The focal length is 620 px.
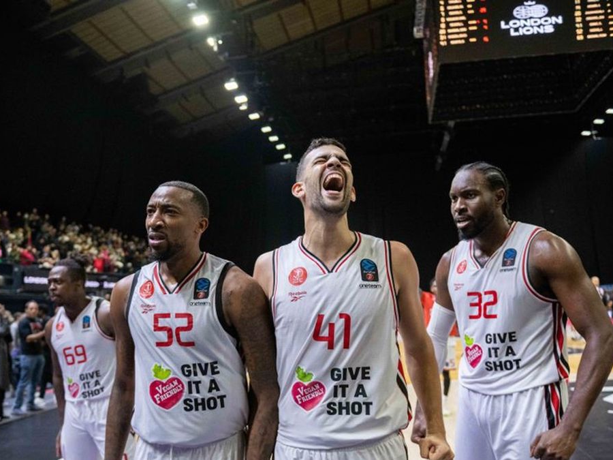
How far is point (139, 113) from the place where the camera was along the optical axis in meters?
19.5

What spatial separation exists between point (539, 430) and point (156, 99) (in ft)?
60.4

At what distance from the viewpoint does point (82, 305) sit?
4206 mm

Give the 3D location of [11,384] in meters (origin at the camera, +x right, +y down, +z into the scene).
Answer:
(-4.89, 2.57, 10.10)

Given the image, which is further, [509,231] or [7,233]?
[7,233]

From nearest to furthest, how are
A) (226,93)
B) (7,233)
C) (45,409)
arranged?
(45,409) → (7,233) → (226,93)

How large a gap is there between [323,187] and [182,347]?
81 centimetres

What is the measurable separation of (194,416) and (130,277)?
658 millimetres

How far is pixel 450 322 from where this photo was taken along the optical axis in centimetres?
339

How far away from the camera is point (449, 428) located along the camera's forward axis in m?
6.15

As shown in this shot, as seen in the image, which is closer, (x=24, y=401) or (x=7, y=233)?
(x=24, y=401)

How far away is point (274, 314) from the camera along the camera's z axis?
2.31 meters

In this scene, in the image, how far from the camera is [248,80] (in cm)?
1576

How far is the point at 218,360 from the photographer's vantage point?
89.9 inches

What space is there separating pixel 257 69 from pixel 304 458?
46.8 feet

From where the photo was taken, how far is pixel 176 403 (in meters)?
2.28

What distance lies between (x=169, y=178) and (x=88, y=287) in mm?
8309

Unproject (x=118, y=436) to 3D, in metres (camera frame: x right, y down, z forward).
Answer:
(-0.75, 0.83, 2.44)

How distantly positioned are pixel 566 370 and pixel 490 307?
411 mm

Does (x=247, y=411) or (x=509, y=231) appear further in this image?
(x=509, y=231)

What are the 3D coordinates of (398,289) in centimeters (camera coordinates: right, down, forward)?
(35, 23, 238)

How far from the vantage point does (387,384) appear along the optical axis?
2221mm

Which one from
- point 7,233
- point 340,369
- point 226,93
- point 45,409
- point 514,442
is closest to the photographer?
point 340,369
